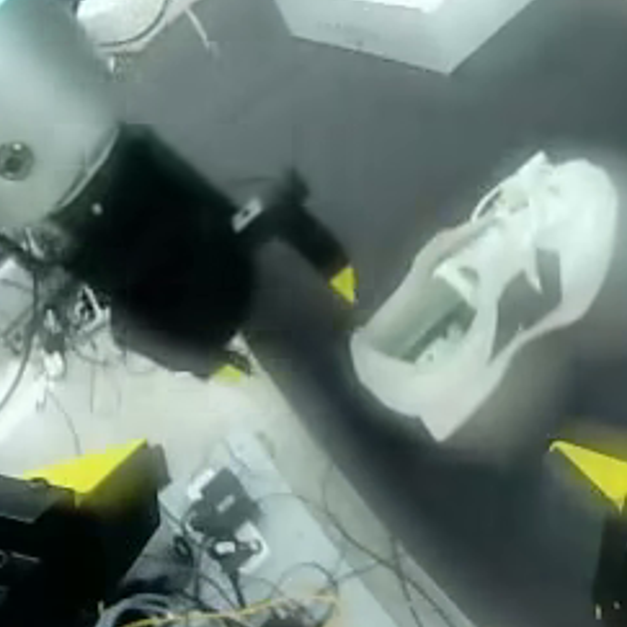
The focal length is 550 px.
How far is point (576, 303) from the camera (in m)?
0.434
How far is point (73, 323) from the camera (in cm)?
186.0
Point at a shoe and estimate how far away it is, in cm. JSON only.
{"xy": [514, 274], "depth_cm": 40.2}
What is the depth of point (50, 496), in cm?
6.8
